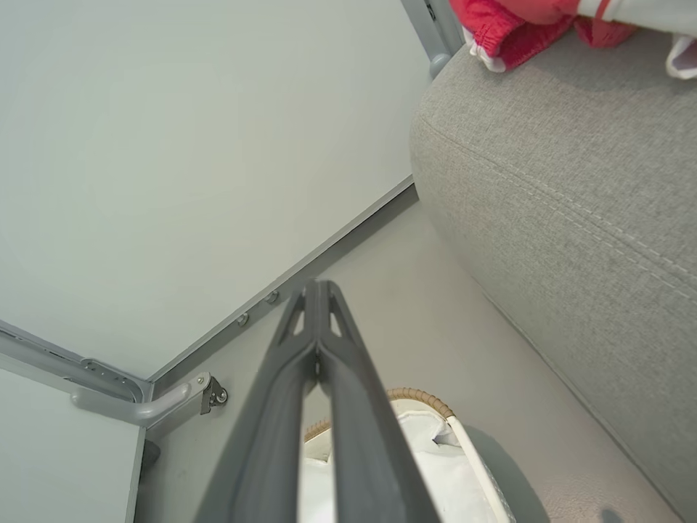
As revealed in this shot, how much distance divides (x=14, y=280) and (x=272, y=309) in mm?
535

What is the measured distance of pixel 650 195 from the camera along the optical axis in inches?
7.16

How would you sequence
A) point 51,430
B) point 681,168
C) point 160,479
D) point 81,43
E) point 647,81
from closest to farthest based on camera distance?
1. point 681,168
2. point 647,81
3. point 81,43
4. point 51,430
5. point 160,479

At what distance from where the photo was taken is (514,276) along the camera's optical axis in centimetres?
28.0

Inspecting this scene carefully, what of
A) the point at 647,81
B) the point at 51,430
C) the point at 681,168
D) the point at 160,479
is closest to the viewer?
the point at 681,168

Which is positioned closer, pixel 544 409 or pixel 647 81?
pixel 647 81

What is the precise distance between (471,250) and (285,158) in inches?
16.10

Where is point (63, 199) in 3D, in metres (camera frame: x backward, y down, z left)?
(-0.551, -0.108, 0.490)

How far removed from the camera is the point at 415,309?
636 millimetres

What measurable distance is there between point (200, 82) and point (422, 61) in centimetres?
36.6

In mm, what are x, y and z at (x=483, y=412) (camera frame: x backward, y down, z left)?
(-484, 198, -175)

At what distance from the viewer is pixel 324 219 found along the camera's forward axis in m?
0.735

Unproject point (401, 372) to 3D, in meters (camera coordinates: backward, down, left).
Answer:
(-0.582, 0.178, -0.084)

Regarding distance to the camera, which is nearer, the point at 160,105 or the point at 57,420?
the point at 160,105

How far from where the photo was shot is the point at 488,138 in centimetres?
27.8

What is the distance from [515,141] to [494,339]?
1.144 feet

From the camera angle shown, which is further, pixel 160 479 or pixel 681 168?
pixel 160 479

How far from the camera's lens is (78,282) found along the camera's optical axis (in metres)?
0.647

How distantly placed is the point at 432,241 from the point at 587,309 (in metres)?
0.495

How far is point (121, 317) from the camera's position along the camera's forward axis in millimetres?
725

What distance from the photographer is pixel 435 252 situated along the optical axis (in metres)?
0.683

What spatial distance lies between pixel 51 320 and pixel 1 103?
17.60 inches

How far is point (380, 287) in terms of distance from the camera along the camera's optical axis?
71.1 cm
